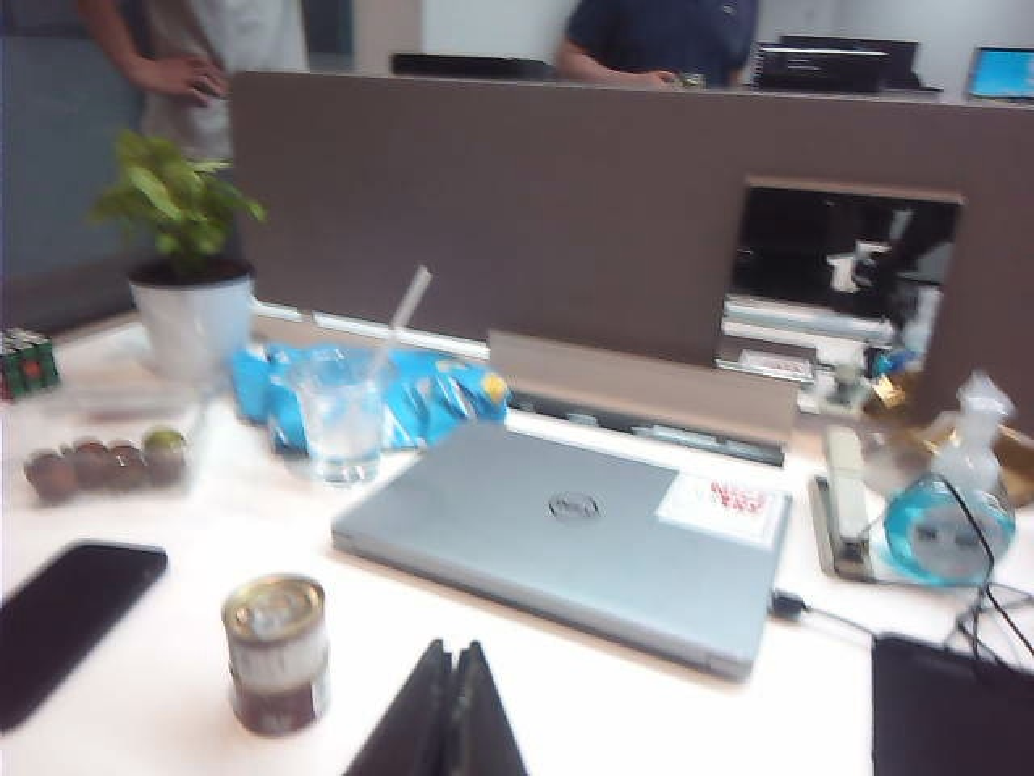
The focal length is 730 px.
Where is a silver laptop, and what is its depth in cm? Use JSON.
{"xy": [648, 556], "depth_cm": 54.7}
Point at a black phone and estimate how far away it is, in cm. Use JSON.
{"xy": [76, 597], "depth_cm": 49.8}
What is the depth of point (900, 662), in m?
0.48
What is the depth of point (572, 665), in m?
0.47
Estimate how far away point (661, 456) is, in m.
0.74
